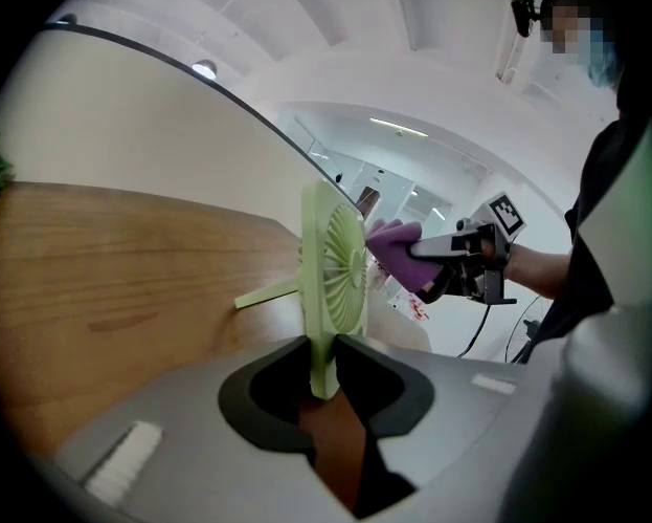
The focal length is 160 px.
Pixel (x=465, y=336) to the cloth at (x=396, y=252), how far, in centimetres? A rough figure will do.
283 cm
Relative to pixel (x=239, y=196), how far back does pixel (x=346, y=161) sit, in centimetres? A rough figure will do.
318 cm
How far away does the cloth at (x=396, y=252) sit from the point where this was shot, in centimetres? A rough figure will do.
20 cm
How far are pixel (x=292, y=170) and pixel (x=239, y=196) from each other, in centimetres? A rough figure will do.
21 cm
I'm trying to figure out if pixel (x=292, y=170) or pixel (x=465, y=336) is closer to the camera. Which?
Pixel (x=292, y=170)
